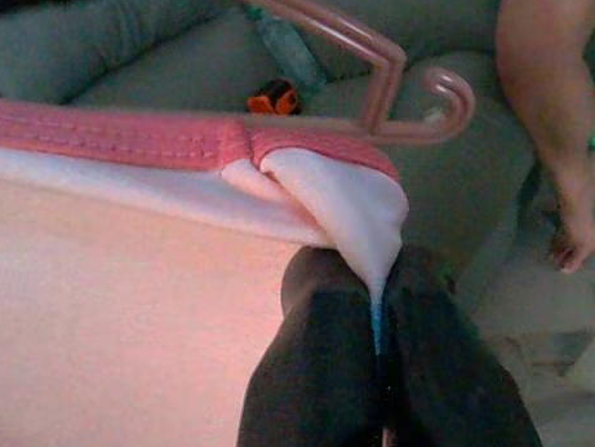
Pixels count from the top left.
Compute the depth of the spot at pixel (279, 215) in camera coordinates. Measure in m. Approximately 0.086 metres
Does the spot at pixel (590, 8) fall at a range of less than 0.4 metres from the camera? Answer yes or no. No
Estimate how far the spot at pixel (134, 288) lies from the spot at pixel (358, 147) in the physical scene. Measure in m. Approximately 0.059 metres
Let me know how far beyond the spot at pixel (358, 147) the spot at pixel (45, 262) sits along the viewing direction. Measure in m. Approximately 0.033 metres
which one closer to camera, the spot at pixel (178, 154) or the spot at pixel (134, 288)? The spot at pixel (178, 154)
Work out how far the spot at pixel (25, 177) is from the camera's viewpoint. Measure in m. Approximately 0.099 metres
